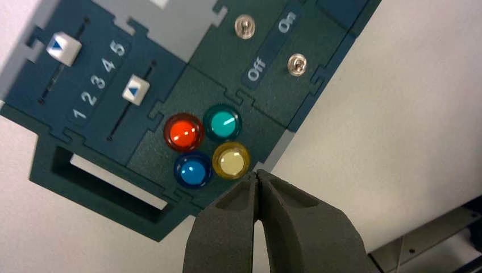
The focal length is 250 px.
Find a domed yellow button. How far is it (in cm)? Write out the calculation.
Location: (231, 161)
Opposite edges: (212, 160), (250, 160)
Apparent size = 250 - 212 = 38 px
True size ≈ 3.3 cm
Distance from the camera = focal length * true size / apparent size = 250 * 3.3 / 38 = 21.7 cm
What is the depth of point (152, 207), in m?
0.233
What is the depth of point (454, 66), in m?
0.331
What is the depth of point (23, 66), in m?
0.182
